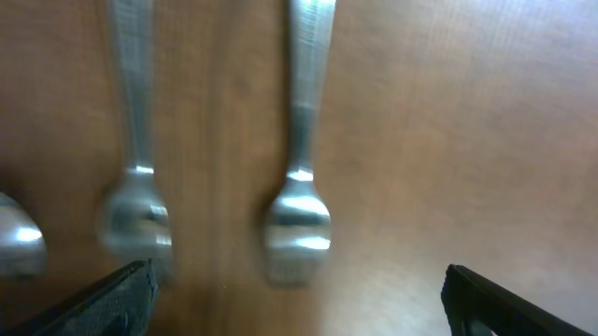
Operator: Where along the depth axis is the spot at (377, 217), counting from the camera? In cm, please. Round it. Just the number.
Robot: 16
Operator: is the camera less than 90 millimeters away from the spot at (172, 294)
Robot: No.
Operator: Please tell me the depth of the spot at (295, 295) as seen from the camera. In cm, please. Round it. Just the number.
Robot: 17
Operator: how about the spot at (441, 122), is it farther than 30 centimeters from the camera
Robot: No.
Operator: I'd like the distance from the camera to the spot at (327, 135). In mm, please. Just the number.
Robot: 142
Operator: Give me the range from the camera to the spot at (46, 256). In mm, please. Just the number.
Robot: 151
